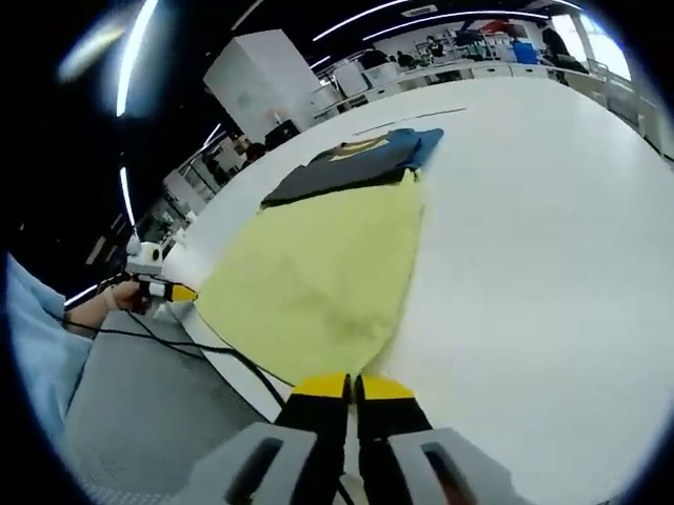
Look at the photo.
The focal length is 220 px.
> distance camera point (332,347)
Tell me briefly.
Looking through the camera, point (332,347) is about 137 millimeters away.
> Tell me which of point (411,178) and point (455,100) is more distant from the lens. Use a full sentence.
Of point (411,178) and point (455,100), the one farther from the camera is point (455,100).
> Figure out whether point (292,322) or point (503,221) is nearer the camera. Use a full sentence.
Between point (292,322) and point (503,221), the nearer to the camera turns out to be point (503,221).
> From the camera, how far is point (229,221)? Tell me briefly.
Point (229,221) appears at a camera distance of 528 millimeters.
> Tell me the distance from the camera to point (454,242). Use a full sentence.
The distance between the camera and point (454,242) comes out to 149 millimeters.
